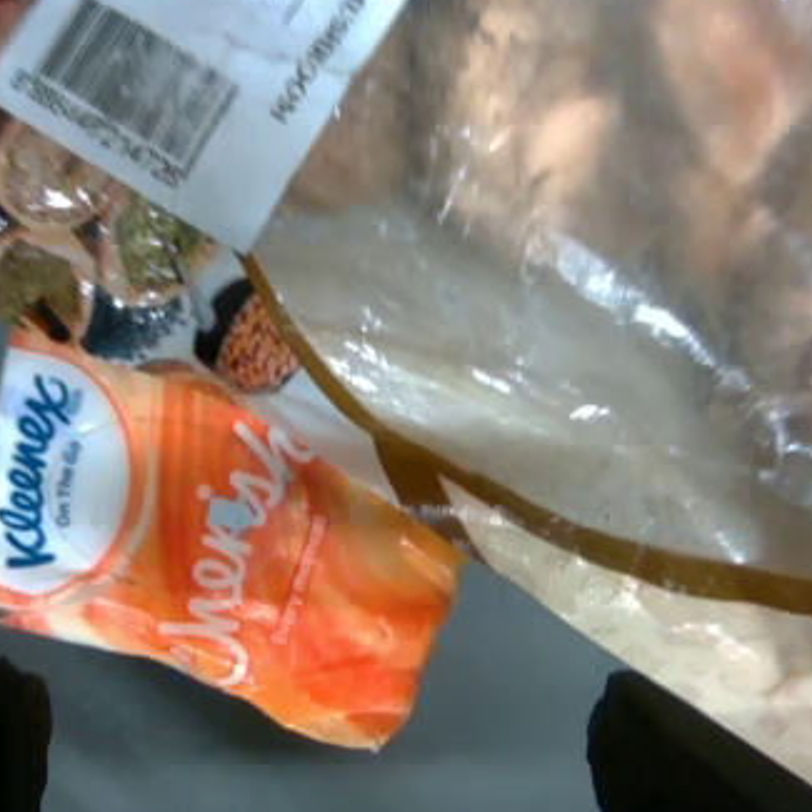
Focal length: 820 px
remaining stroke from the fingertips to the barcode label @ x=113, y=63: 0.035 m
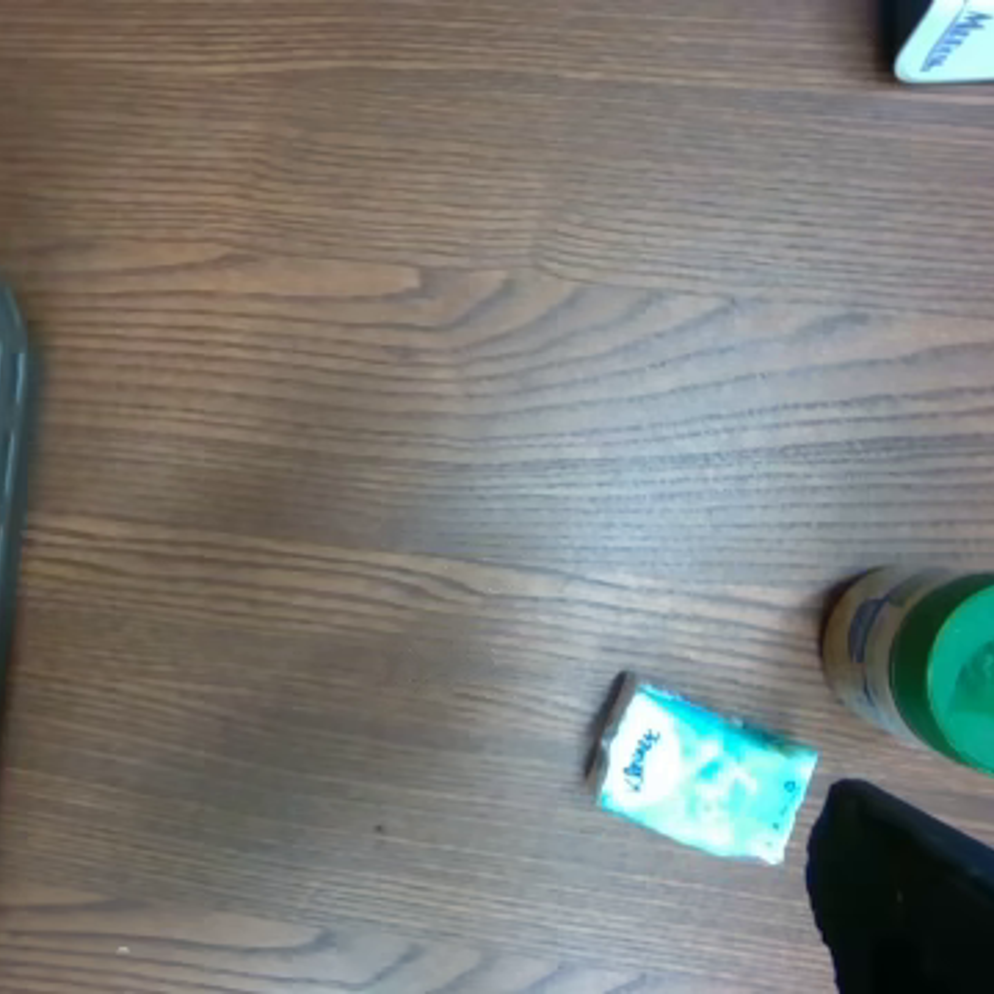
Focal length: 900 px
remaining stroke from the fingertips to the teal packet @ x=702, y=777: 0.191 m
